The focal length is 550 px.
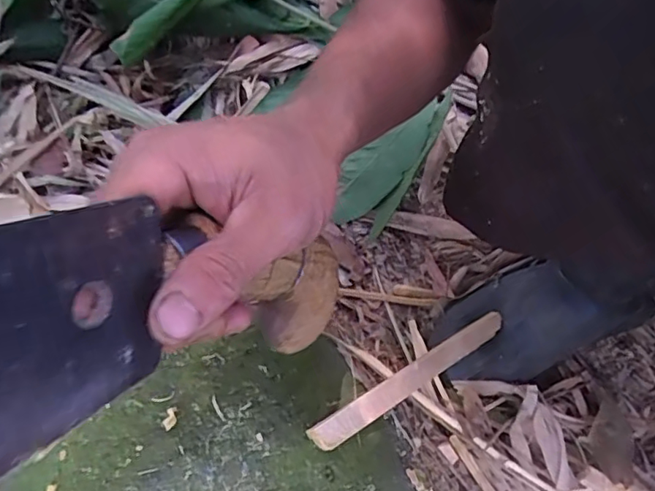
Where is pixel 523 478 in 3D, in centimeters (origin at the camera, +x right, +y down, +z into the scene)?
(16.8, 20.0, 47.0)

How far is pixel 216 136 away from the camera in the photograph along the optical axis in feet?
0.656

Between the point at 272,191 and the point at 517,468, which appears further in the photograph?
the point at 517,468

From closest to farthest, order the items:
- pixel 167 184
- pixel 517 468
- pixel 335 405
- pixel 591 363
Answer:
1. pixel 167 184
2. pixel 335 405
3. pixel 517 468
4. pixel 591 363

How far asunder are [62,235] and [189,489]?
9.97 inches

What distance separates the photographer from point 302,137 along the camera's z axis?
8.84 inches

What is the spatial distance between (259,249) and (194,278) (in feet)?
0.085

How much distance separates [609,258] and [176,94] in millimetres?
493

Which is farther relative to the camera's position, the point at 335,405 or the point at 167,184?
the point at 335,405

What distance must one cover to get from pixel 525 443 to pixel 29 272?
1.498 ft

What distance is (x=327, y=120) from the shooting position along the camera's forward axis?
0.810 feet

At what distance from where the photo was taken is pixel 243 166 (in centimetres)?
20.3

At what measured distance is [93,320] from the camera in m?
0.173

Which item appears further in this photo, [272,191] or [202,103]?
[202,103]

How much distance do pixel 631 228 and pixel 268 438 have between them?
0.871 feet

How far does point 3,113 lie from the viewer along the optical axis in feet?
2.100

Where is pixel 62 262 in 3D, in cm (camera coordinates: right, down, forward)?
(-7.5, 0.5, 15.5)

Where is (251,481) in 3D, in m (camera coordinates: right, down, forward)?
(-0.050, 0.156, 0.361)

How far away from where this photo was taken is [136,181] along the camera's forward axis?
7.39 inches

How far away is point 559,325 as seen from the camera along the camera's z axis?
50.9 cm

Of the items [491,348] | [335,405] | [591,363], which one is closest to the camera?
[335,405]

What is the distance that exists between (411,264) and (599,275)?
24.4 cm

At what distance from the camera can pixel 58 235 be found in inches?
6.03
